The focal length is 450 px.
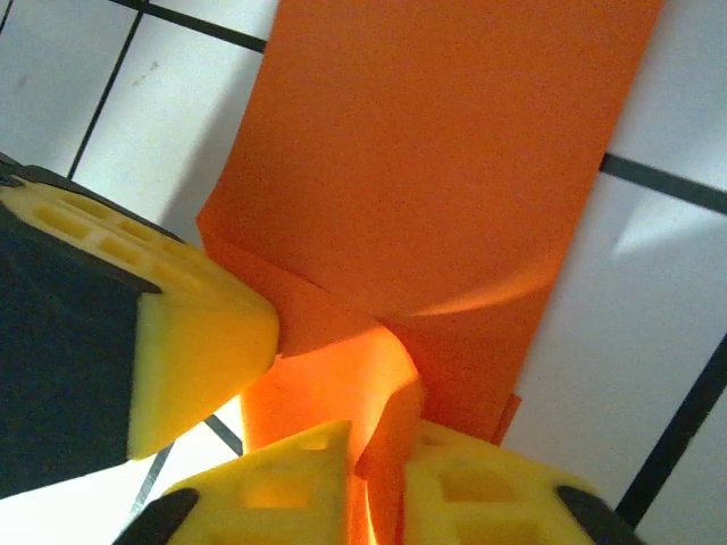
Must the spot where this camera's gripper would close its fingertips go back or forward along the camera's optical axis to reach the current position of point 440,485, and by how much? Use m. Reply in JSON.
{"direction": "back", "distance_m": 0.028}

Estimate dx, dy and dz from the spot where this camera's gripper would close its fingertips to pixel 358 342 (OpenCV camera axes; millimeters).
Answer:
(-3, -19, 11)

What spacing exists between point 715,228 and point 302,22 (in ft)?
0.368

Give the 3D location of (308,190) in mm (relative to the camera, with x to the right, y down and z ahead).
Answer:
(-14, -23, 118)

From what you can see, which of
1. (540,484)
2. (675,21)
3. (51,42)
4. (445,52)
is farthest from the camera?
(51,42)

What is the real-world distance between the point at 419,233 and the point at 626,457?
0.194 ft

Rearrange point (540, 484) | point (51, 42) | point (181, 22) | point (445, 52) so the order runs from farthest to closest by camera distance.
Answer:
1. point (51, 42)
2. point (181, 22)
3. point (445, 52)
4. point (540, 484)

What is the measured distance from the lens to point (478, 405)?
0.302 feet

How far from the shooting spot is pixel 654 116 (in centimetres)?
8.4

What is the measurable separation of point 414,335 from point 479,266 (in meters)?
0.021

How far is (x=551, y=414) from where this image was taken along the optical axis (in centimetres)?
8.6

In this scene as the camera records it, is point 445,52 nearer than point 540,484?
No

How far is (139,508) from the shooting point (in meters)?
0.132

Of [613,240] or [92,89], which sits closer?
[613,240]

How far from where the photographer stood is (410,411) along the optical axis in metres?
0.089

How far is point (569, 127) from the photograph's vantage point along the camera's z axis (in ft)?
0.298

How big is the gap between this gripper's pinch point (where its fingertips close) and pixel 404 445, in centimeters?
1.6

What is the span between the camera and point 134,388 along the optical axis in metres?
0.083

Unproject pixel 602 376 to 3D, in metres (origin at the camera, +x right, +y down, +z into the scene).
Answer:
(0.045, 0.019, 0.083)

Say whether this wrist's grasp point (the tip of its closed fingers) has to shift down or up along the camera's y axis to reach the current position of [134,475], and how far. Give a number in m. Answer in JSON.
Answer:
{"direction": "down", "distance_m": 0.025}

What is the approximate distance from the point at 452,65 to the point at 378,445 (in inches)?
3.38

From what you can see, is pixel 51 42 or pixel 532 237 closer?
pixel 532 237

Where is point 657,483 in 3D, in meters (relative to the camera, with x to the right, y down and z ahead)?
(0.051, 0.036, 0.077)

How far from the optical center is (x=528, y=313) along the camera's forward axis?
9.0 centimetres

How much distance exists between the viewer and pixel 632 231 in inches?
3.30

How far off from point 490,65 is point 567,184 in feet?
0.108

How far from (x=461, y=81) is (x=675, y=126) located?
4.4 cm
